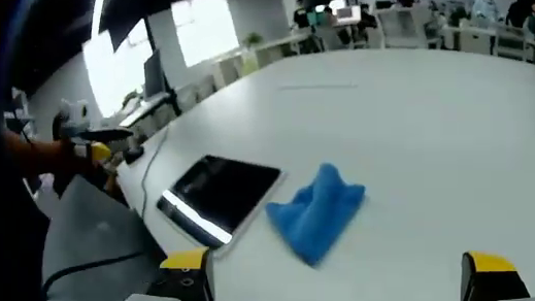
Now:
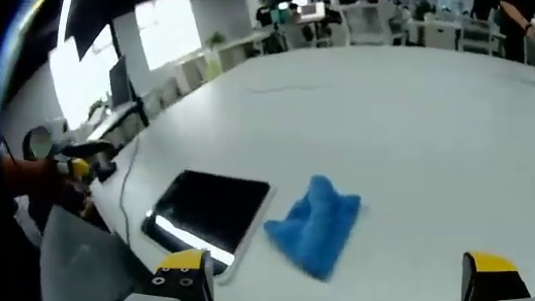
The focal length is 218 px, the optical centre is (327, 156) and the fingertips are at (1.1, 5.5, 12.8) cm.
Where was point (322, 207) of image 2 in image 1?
[323, 194]
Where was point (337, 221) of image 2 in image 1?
[336, 209]
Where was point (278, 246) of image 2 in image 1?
[276, 229]
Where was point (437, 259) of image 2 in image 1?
[437, 259]
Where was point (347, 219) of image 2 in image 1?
[348, 208]
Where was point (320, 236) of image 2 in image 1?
[316, 222]
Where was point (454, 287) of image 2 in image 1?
[453, 287]
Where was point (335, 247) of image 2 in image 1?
[331, 235]
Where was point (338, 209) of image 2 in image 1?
[339, 198]
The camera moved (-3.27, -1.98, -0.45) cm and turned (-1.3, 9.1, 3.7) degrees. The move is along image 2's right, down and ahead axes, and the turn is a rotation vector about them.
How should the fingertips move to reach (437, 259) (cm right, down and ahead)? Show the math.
Match in image 1: (437, 259)
Lens distortion: large, but it has little effect on this depth
Corrected for the turn = (437, 259) rotated by (1.3, -9.1, -3.7) degrees = (401, 241)
Parallax in x = 401 - 437 = -36 px
Pixels from centre = 401 - 327 = 74 px
Depth = (focal length * move right - pixels from centre * move ahead) / parallax = (218 * (-3.27) - 74 * (-0.45)) / (-36) = (-712.86 - (-33.3)) / (-36) = -679.56 / (-36) = 18.9 cm
Right of the camera ≈ 11.5 cm
Down from the camera ≈ 10.8 cm
From the fingertips = (right, down, depth) - fingertips = (11.5, 10.8, 18.9) - (1.1, 5.5, 12.8) = (10.4, 5.3, 6.1) cm
Between the fingers? no
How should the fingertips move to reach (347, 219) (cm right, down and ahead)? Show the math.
Match in image 1: (348, 208)
Lens distortion: small
Corrected for the turn = (348, 208) rotated by (1.3, -9.1, -3.7) degrees = (316, 202)
Parallax in x = 316 - 347 = -31 px
Pixels from centre = 316 - 327 = -11 px
Depth = (focal length * move right - pixels from centre * move ahead) / parallax = (218 * (-3.27) - (-11) * (-0.45)) / (-31) = (-712.86 - 4.95) / (-31) = -717.81 / (-31) = 23.2 cm
Right of the camera ≈ 2.2 cm
Down from the camera ≈ 6.9 cm
From the fingertips = (right, down, depth) - fingertips = (2.2, 6.9, 23.2) - (1.1, 5.5, 12.8) = (1.1, 1.4, 10.4) cm
Between the fingers? no
